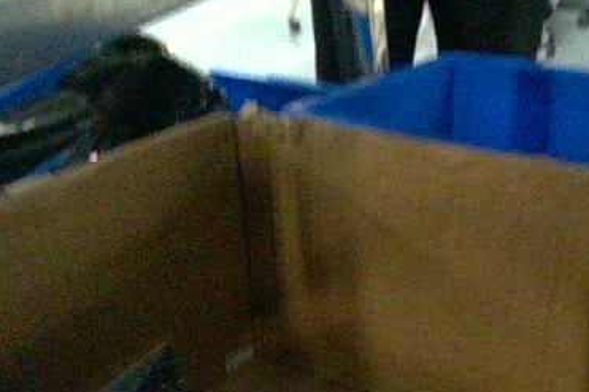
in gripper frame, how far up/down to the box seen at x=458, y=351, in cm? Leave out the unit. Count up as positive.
-19.7
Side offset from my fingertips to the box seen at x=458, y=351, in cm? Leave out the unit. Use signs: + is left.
-3.1
